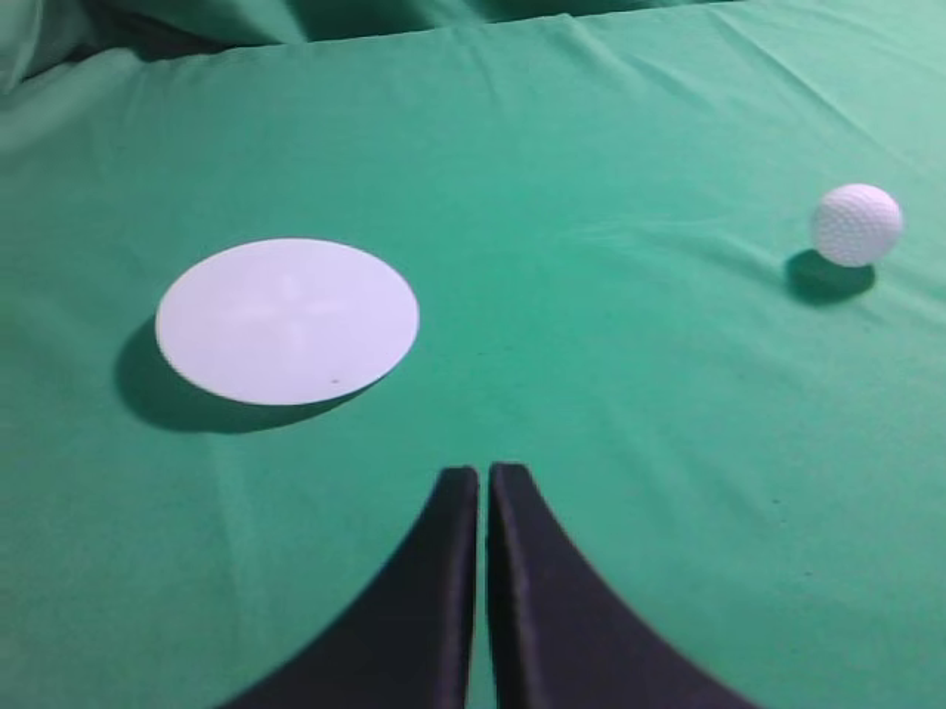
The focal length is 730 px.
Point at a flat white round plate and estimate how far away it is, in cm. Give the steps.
Position in the image: (288, 319)
Edge pixels: (155, 322), (419, 322)
Size in pixels = 419 - 155 = 264 px
Real size ≈ 11.9 cm
Depth = focal length * real size / size in pixels = 730 * 11.9 / 264 = 32.9 cm
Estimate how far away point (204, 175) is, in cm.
46.9
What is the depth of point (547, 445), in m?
0.286
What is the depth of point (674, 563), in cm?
24.5
